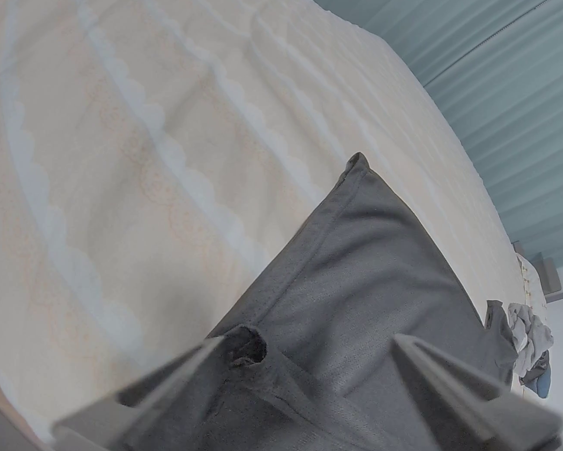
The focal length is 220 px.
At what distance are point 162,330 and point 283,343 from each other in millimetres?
64

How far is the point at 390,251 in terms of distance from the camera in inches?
7.78

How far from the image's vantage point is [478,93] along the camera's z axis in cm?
86.0

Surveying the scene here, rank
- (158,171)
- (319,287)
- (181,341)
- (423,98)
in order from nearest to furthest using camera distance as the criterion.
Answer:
1. (181,341)
2. (158,171)
3. (319,287)
4. (423,98)

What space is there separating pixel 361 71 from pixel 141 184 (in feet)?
1.513

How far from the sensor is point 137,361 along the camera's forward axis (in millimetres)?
83

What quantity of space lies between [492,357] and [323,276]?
0.430m

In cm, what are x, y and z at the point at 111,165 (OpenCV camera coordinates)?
(-9.4, -3.3, 10.8)

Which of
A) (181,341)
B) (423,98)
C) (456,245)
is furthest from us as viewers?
(423,98)

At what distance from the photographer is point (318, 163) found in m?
0.197

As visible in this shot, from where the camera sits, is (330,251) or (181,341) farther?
(330,251)

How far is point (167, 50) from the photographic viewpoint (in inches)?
6.15

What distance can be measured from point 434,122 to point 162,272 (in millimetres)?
866

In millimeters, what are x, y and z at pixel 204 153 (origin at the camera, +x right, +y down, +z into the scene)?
(-51, -47, 142)

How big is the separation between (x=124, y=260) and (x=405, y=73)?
108.3 centimetres

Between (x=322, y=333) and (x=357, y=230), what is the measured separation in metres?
0.090

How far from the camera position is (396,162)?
28.8cm

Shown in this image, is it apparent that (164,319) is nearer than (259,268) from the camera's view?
Yes

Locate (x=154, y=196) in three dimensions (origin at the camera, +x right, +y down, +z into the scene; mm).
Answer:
(-70, -16, 116)

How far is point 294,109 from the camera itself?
8.20 inches

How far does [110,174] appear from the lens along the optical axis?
0.106 meters

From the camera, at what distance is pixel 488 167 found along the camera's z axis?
1.007m

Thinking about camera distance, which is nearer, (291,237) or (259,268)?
(259,268)
